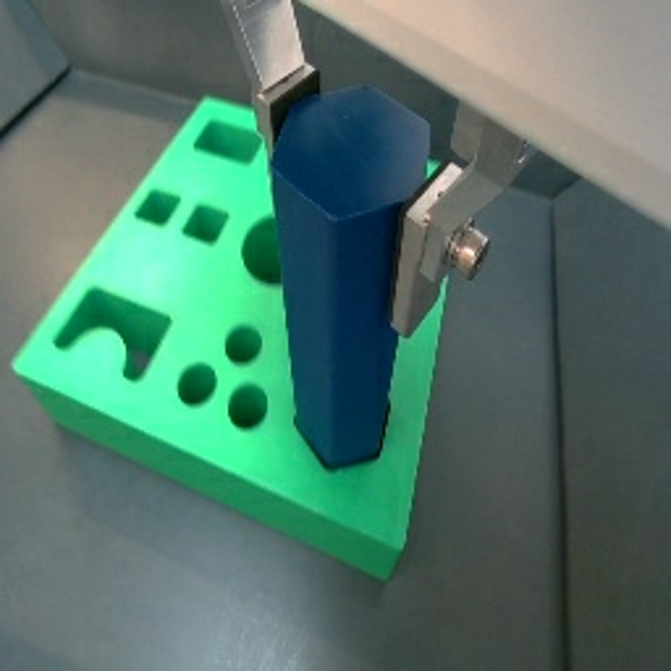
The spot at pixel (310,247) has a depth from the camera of 12.7 centimeters.
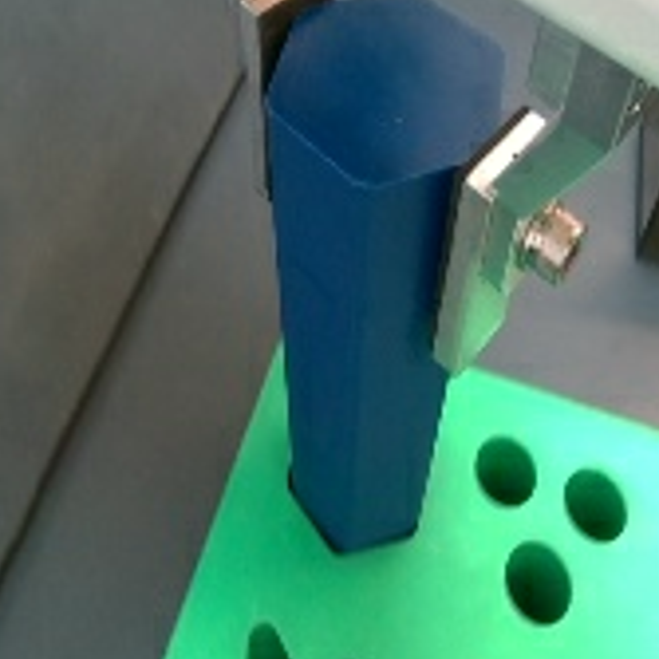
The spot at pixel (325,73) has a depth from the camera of 13.0 centimeters.
